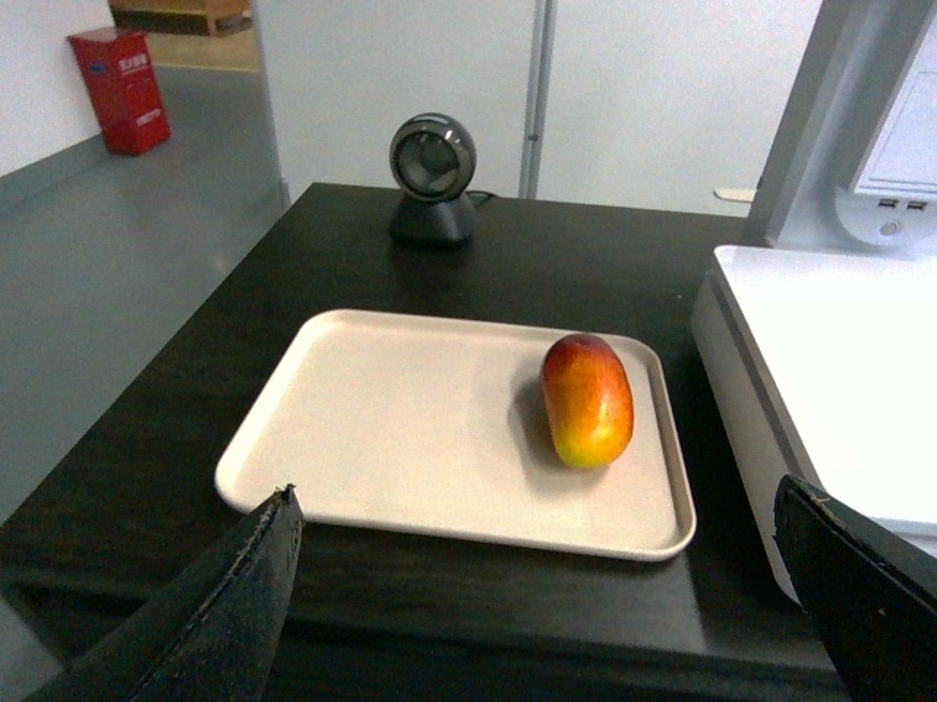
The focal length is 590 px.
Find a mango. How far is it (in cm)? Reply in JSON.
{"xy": [586, 399], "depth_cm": 38.1}
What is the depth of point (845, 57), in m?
0.471
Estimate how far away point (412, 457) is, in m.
0.405
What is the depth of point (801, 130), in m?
0.518
